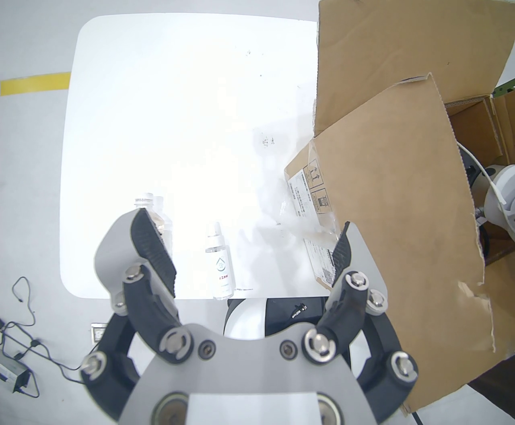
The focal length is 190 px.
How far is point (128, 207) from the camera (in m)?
0.368
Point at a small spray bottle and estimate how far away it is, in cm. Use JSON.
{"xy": [220, 281], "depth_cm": 33.6}
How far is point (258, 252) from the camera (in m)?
0.385
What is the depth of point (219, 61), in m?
0.384
